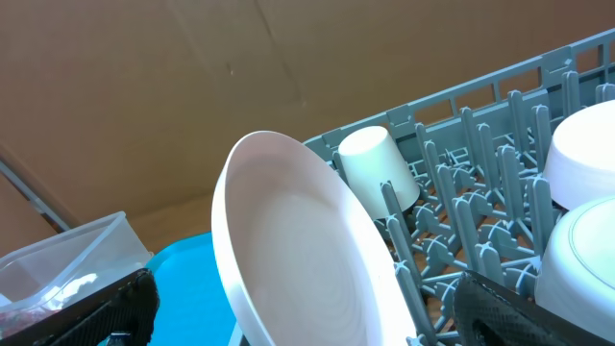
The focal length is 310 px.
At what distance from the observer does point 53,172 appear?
2.654 ft

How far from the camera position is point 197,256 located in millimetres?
510

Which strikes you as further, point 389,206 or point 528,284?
point 389,206

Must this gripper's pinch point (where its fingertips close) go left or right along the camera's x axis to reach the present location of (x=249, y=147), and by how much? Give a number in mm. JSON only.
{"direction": "left", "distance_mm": 34}

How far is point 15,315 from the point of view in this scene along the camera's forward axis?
484mm

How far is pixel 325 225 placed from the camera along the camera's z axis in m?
0.249

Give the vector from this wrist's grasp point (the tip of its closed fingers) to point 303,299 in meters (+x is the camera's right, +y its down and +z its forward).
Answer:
(-0.001, 0.042, 0.093)

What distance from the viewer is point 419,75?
0.547m

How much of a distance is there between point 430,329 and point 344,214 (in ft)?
0.352

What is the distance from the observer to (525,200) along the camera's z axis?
0.298 metres

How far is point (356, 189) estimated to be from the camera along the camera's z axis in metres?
0.339

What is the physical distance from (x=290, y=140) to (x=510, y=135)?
32.4cm

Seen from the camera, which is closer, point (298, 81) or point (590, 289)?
point (590, 289)

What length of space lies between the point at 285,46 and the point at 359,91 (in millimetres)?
157

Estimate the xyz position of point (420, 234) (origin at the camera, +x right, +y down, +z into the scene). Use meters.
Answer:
(0.122, 0.065, 0.327)

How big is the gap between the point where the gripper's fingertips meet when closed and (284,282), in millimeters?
94

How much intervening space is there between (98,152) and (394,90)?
2.277 ft

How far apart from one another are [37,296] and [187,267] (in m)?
0.330

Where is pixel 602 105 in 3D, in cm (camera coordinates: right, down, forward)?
(23.4, -5.3, 24.4)

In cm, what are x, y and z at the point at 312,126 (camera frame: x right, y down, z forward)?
(1.6, -9.1, 62.5)

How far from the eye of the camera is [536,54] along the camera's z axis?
0.503m

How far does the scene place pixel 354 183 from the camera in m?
0.337

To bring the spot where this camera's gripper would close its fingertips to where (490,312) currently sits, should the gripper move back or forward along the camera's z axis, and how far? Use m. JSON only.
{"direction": "back", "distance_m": 0.018}

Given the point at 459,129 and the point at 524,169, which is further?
the point at 459,129

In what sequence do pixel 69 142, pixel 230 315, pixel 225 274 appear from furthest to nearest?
pixel 69 142, pixel 230 315, pixel 225 274

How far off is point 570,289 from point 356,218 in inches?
5.98

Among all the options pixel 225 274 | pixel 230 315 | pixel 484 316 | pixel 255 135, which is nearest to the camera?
pixel 484 316
